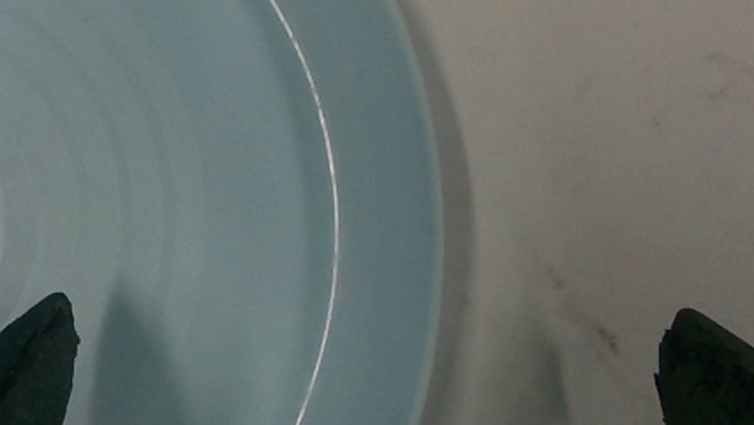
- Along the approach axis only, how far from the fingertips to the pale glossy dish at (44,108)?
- 3.1 cm
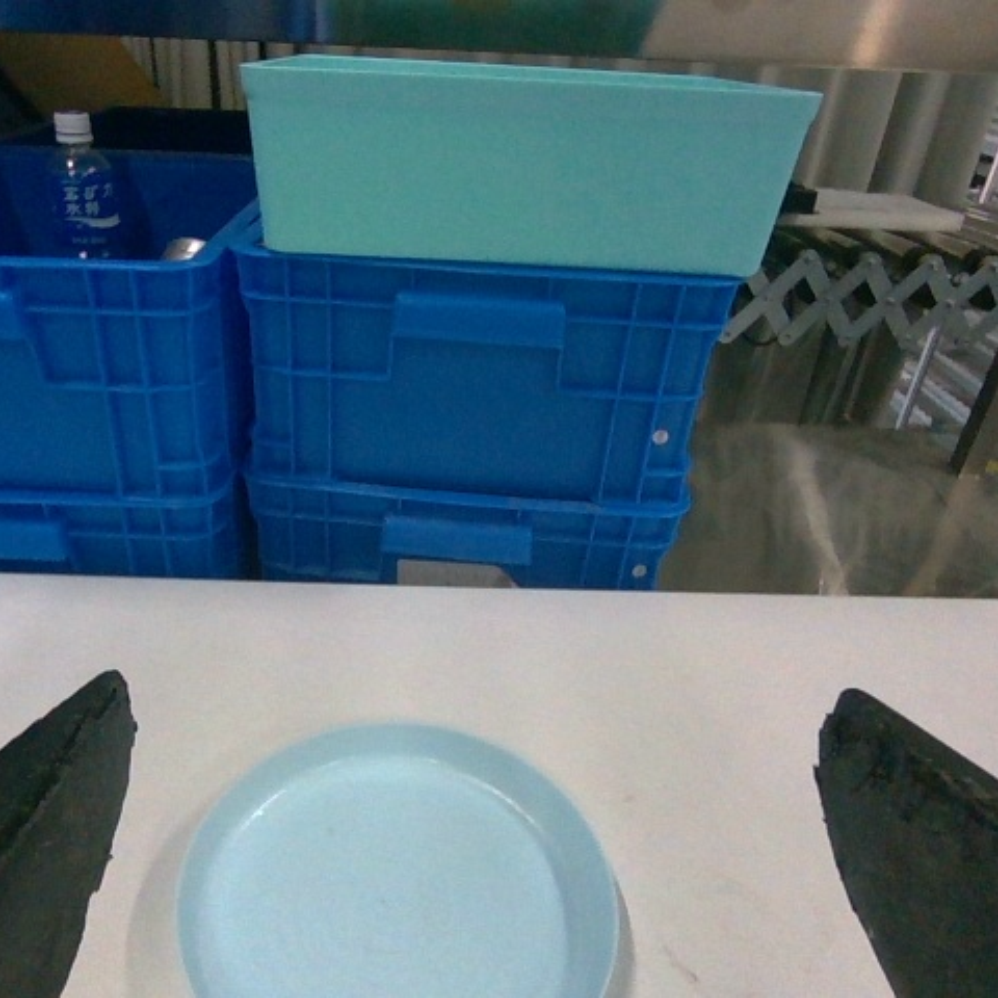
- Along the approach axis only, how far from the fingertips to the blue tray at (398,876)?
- 16.4 cm
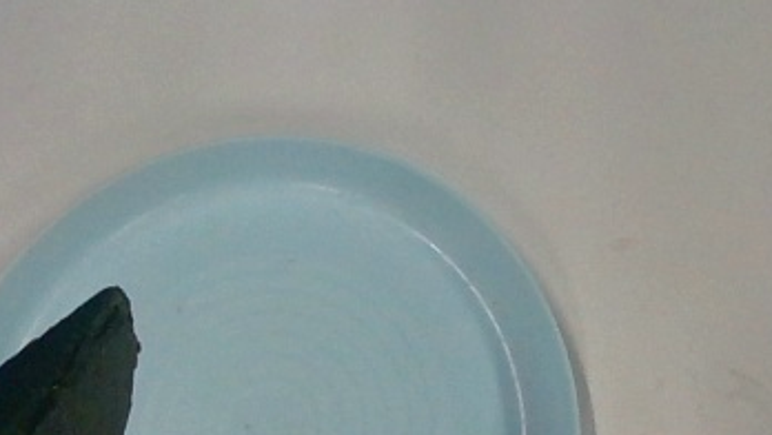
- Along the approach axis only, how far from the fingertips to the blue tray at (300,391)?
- 11.6 cm
